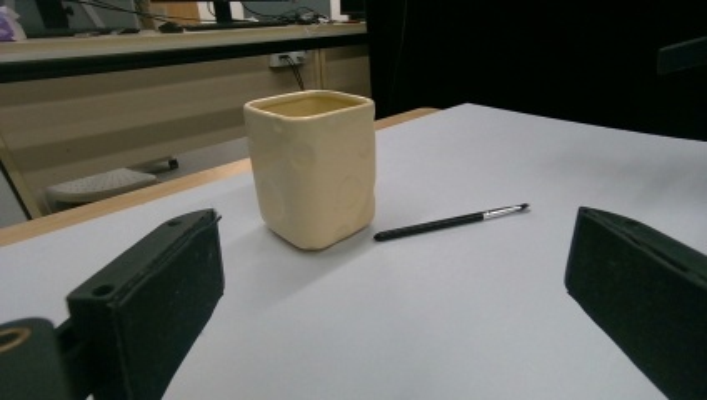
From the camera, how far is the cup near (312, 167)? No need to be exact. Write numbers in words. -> ten inches
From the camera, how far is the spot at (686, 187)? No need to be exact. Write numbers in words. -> fourteen inches
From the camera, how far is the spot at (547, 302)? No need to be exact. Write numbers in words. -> nine inches
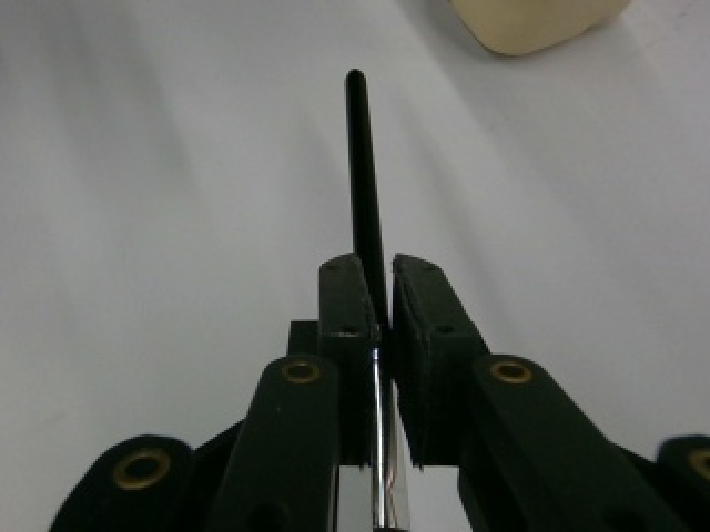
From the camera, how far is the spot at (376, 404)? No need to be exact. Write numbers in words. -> three inches
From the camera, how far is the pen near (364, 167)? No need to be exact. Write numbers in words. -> five inches
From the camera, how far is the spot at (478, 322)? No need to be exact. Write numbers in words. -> seven inches
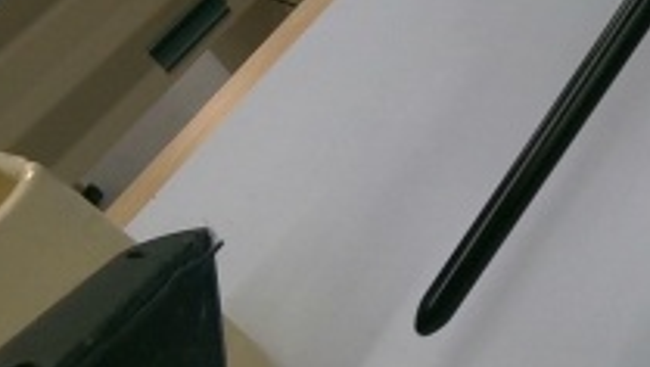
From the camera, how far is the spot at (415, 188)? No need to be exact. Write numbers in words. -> eleven inches
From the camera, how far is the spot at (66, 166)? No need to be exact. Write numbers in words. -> fifty-eight inches
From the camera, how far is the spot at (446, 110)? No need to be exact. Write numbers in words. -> twelve inches
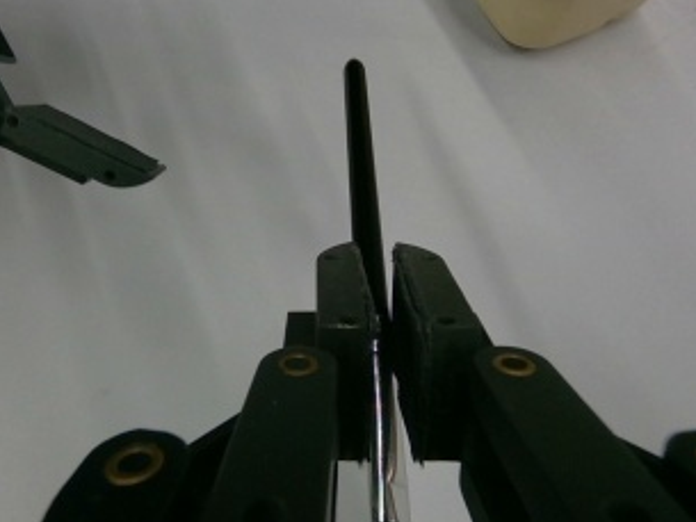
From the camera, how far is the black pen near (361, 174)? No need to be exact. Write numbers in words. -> five inches
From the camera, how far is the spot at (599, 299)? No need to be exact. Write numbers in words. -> eight inches
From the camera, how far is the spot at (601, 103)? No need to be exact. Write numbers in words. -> nine inches
